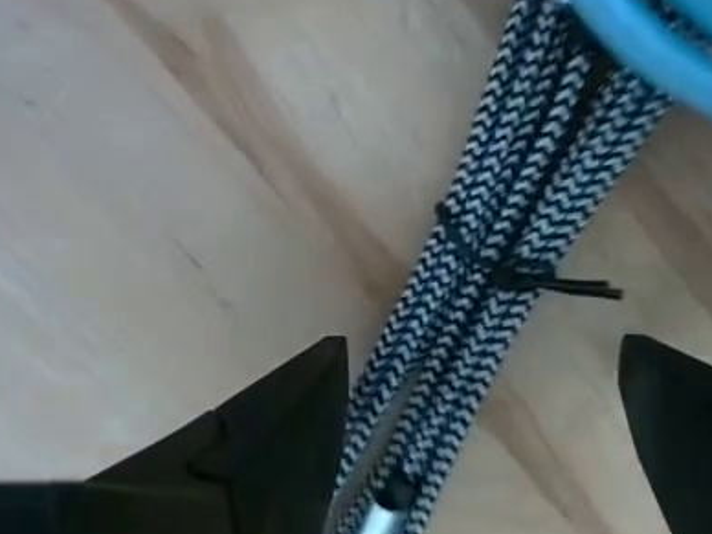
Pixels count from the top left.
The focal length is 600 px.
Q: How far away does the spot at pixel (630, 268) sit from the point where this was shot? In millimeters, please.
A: Approximately 104 mm
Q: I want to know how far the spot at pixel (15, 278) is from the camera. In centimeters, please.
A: Approximately 13.1 cm
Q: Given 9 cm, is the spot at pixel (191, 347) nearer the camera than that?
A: No
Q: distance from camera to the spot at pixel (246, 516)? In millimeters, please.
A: Approximately 65 mm
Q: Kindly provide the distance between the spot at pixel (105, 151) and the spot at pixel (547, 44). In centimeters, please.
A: Approximately 8.3 cm
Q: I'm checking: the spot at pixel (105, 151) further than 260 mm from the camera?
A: No
